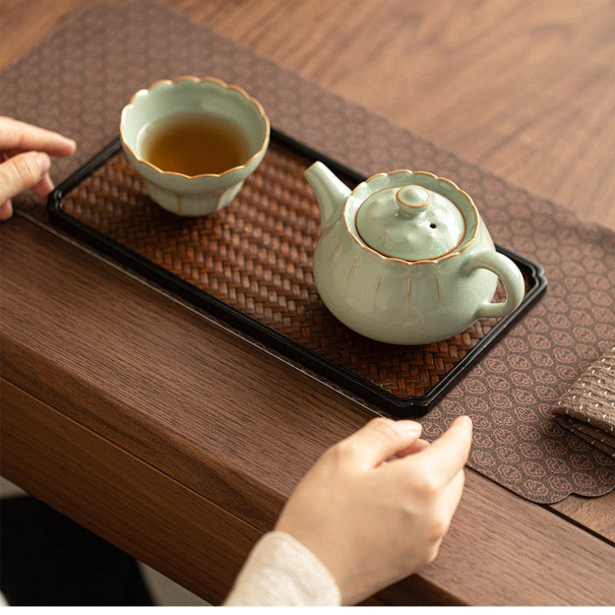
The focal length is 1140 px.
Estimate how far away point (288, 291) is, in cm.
68.2
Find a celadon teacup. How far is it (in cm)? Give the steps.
Pixel: (194, 102)
Edges: (172, 81), (217, 210)
Size in pixels = √((217 − 172)² + (210 − 81)²) = 137 px
Real size ≈ 8.3 cm
Depth = focal length × real size ÷ size in pixels = 1140 × 8.3 ÷ 137 = 69.1 cm
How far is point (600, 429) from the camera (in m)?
0.62
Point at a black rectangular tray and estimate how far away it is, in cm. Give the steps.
Pixel: (267, 330)
Edges: (48, 203), (470, 364)
Size in pixels = √((470 − 48)² + (364 − 203)²) = 452 px
Real size ≈ 26.6 cm
Depth = focal length × real size ÷ size in pixels = 1140 × 26.6 ÷ 452 = 67.1 cm
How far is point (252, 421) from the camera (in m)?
0.63
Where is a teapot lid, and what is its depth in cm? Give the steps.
Pixel: (410, 223)
Edges: (356, 217), (465, 229)
Size in pixels = √((465 − 356)² + (229 − 217)²) = 110 px
Real size ≈ 5.9 cm
Depth = focal length × real size ÷ size in pixels = 1140 × 5.9 ÷ 110 = 61.1 cm
